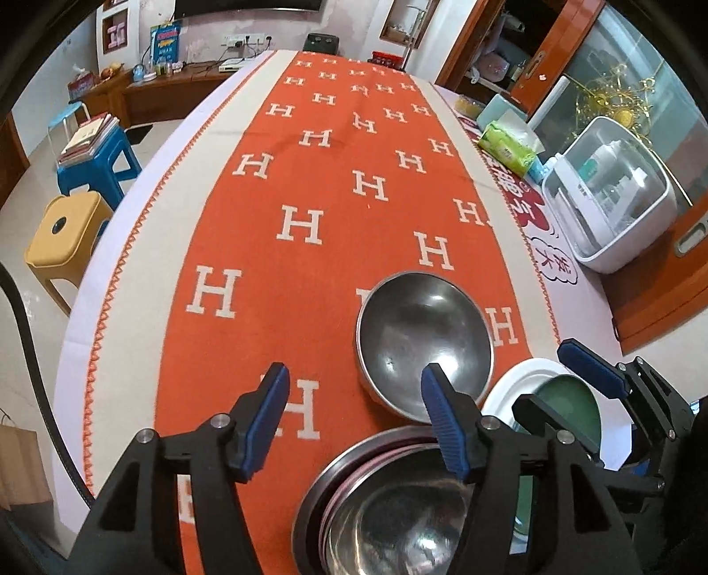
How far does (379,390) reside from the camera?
0.15 metres

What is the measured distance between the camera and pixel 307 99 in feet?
1.31

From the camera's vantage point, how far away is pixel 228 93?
36.7 cm

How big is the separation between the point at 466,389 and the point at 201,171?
0.36 m

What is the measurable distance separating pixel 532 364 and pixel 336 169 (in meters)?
0.33

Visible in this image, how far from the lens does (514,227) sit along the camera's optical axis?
376mm

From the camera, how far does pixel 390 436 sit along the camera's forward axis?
14.8 centimetres

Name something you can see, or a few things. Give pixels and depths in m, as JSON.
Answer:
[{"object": "desk", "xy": [132, 265], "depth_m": 0.196}]

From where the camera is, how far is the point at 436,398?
0.10m

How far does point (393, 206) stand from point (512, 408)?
262mm

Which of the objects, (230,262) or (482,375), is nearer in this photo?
(482,375)

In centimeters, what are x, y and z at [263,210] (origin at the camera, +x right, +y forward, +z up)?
(-9.2, 26.0, 9.2)

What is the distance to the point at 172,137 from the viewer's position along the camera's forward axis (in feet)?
0.93

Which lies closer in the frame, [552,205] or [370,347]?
[370,347]

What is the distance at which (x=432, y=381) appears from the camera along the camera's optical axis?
4.04 inches

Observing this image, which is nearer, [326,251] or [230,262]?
[230,262]

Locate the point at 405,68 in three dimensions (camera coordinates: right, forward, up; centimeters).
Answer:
(36.8, 136.0, 161.9)

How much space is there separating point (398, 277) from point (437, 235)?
0.487ft
